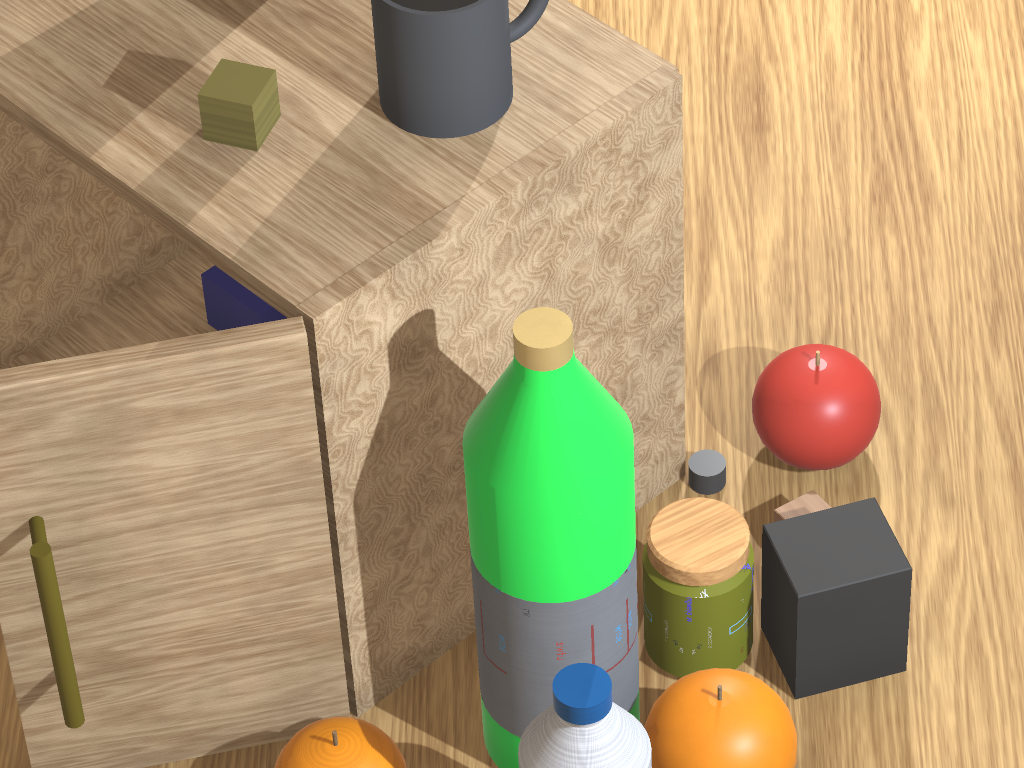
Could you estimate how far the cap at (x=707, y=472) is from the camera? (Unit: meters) 2.04 meters
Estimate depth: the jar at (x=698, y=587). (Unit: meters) 1.89 meters
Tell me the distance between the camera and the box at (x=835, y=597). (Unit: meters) 1.88 meters
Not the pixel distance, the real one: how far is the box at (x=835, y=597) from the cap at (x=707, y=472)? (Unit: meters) 0.18 meters
